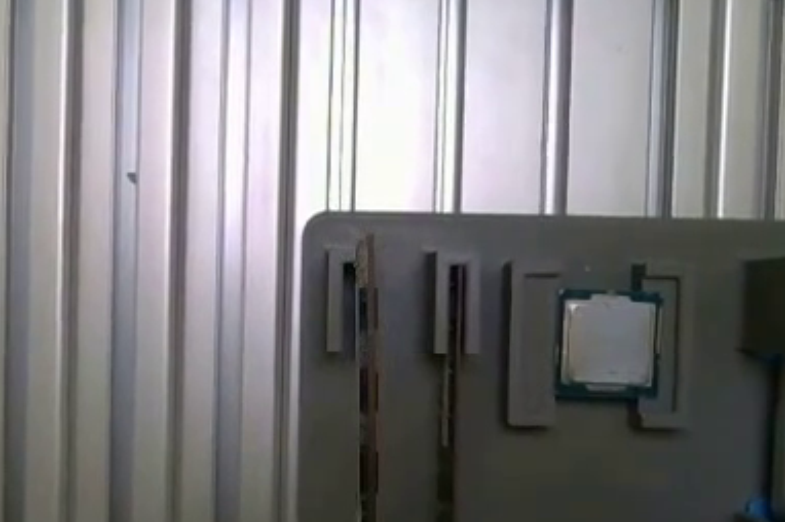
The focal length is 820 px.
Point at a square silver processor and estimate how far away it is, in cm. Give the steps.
Location: (609, 329)
Endpoints: (606, 394), (610, 293)
Apparent size = sqrt((610 - 606)**2 + (394 - 293)**2) = 101 px
True size ~ 3.5 cm
Depth = focal length * true size / apparent size = 820 * 3.5 / 101 = 28.4 cm
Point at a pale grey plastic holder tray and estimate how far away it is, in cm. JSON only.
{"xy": [596, 506], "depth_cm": 29.5}
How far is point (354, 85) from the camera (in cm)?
29.7
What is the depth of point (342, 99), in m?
0.297
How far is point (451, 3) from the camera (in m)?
0.298
